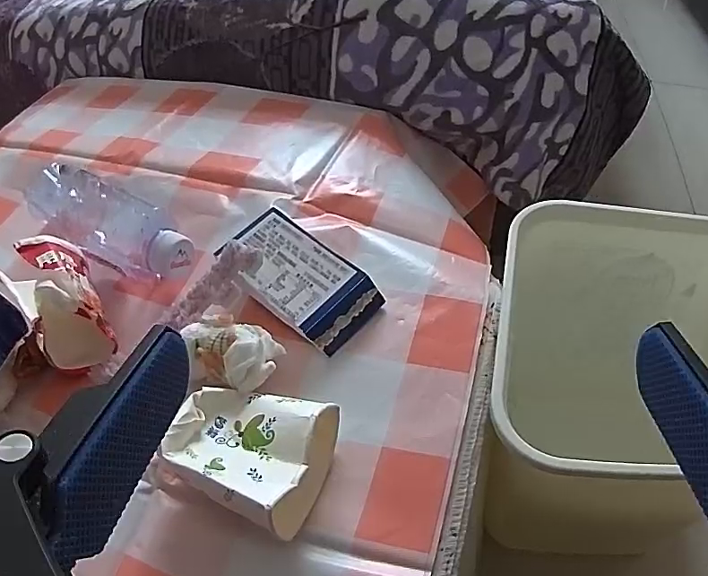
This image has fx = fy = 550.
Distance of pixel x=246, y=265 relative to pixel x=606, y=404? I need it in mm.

Approximately 358 millimetres.

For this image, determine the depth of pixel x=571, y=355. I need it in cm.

Pixel x=571, y=355 sits about 51.6 centimetres away.

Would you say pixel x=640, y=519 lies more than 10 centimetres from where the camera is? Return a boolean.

true

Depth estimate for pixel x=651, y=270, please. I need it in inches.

I'd say 16.4 inches.

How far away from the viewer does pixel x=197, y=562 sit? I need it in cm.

Its depth is about 25.4 centimetres.

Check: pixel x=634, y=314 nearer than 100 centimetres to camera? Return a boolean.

true

